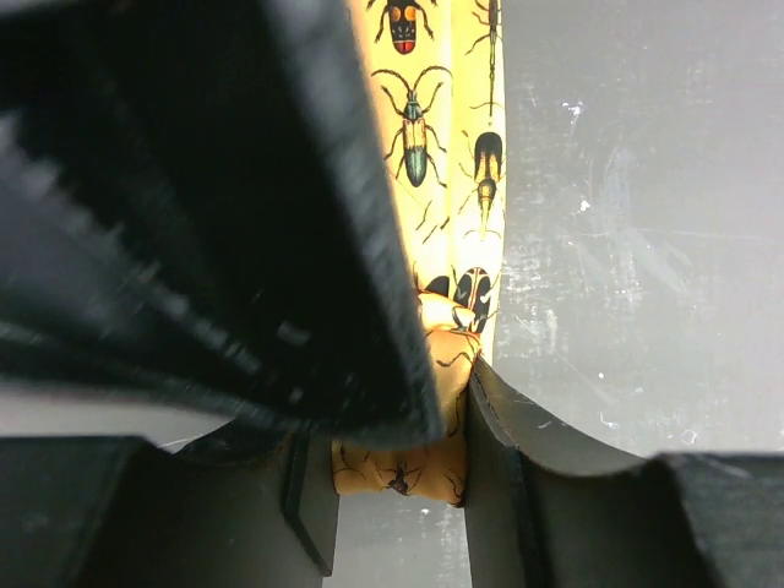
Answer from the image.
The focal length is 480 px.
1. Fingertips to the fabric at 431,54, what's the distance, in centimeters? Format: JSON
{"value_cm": 9}
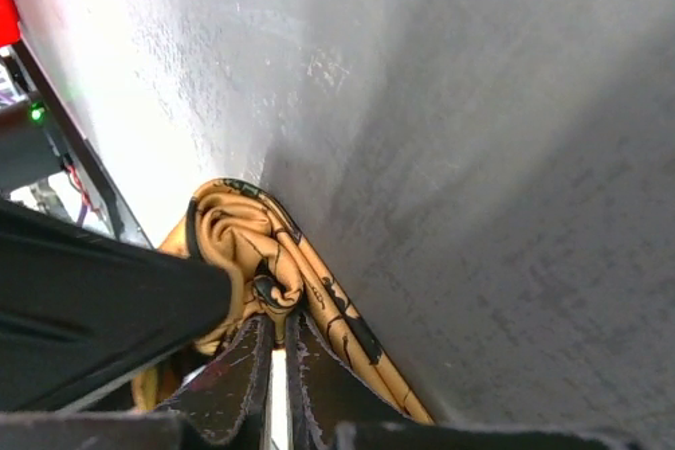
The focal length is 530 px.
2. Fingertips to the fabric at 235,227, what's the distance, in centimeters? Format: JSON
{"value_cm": 3}
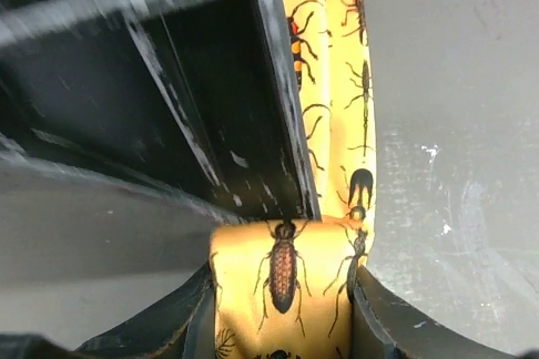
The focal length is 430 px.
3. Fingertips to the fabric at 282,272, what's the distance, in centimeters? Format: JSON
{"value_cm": 4}
